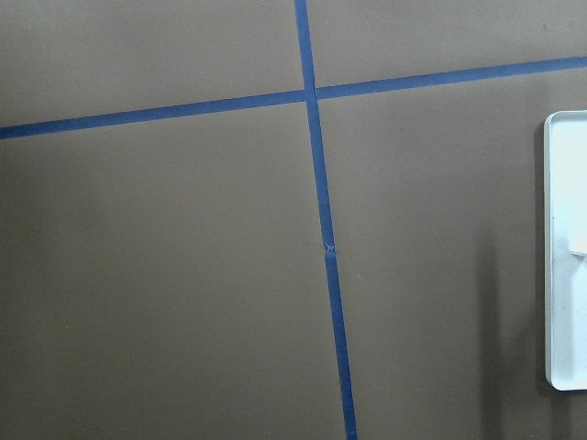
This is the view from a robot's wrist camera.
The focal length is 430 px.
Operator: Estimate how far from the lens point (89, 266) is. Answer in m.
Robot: Its depth is about 0.370 m.
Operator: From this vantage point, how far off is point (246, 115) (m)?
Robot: The depth is 0.363 m.
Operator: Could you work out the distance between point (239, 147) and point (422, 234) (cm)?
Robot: That's roughly 17.4 cm.
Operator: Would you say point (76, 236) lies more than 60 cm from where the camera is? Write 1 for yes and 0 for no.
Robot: 0
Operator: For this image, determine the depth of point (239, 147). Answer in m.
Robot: The camera is 0.365 m from point (239, 147).
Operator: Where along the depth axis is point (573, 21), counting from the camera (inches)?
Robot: Point (573, 21) sits about 14.2 in away.
